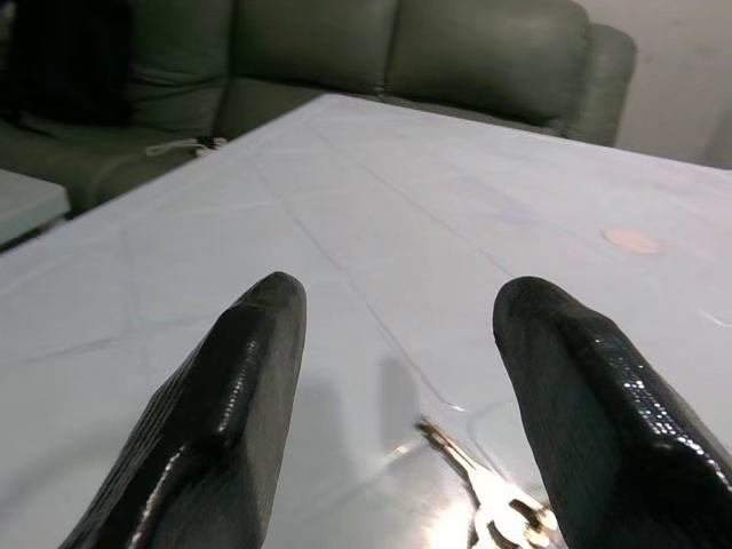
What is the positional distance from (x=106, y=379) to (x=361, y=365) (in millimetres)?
101

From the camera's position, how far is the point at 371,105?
690 mm

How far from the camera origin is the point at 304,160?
1.407 ft

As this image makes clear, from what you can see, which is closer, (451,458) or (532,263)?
(451,458)

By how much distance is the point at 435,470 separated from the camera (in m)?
0.163

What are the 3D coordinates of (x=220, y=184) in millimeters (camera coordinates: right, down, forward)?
(-111, -66, 350)

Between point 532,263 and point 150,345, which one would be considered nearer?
point 150,345

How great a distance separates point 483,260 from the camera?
1.014 ft

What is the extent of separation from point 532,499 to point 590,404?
0.112 m

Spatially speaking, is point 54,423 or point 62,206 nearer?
point 54,423

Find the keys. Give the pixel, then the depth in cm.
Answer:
[495, 500], 15.6 cm

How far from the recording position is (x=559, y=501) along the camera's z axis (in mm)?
76

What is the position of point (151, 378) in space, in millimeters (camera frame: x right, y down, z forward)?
(-84, 41, 180)

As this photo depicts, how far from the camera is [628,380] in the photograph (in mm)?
63

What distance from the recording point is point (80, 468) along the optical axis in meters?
0.145

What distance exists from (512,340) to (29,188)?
1.014 metres

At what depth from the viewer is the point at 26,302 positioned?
20.5 centimetres

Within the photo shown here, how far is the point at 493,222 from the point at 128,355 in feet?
0.910
